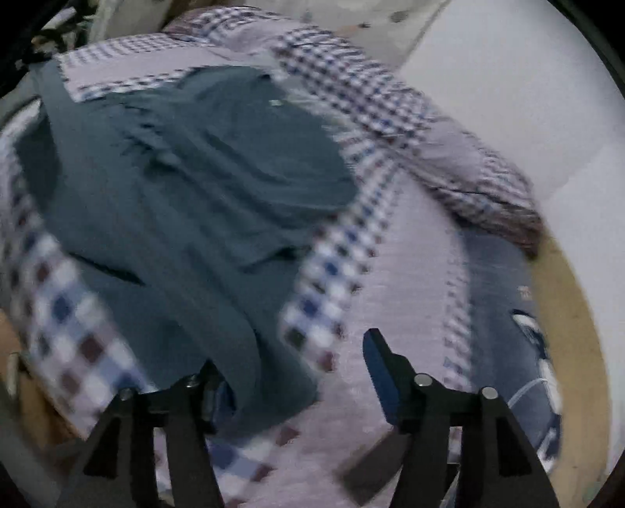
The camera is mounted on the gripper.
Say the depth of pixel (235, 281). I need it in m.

Approximately 0.252 metres.

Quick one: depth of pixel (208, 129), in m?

Approximately 0.307 metres.

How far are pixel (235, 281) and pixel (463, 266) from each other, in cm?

Approximately 70.6 centimetres.

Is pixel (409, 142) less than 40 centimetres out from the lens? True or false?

False.

